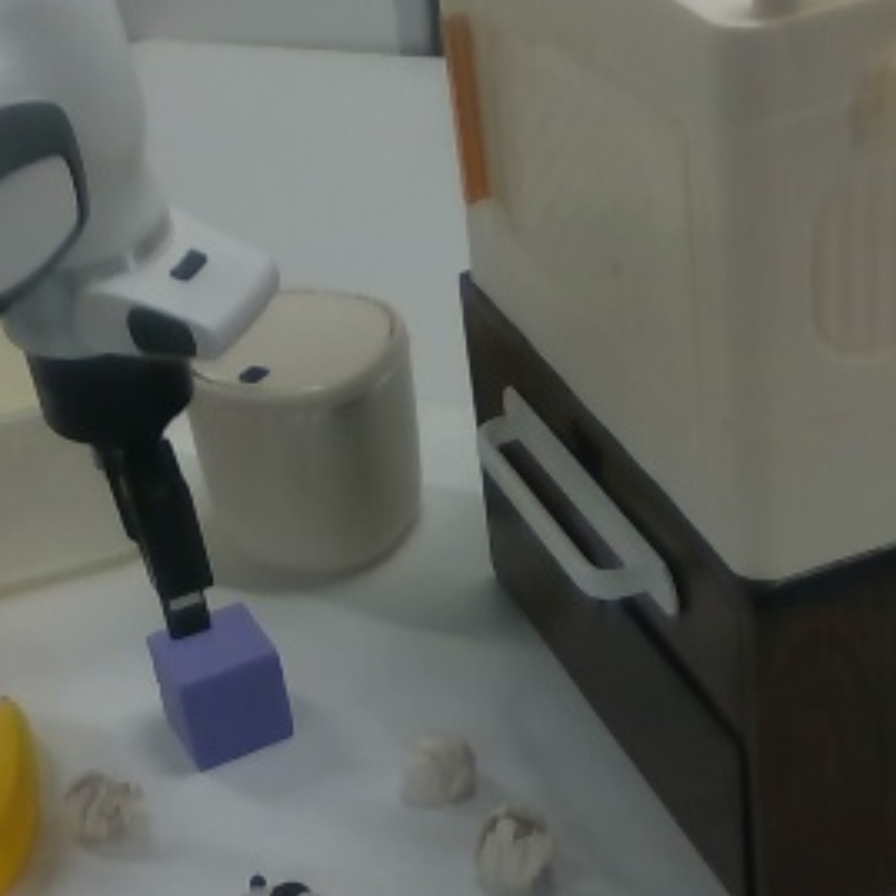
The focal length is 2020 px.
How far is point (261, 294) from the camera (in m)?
0.902
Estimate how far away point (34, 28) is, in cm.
81.0
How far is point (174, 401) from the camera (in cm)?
94.9
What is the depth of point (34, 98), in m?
0.816
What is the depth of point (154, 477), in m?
0.946
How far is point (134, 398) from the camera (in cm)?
93.2
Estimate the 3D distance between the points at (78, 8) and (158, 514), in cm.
23.6
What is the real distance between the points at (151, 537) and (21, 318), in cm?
11.8
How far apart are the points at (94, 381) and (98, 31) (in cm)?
16.5
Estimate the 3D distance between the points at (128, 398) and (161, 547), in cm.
7.2
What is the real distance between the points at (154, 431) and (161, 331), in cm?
7.6
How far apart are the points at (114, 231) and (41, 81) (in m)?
0.082
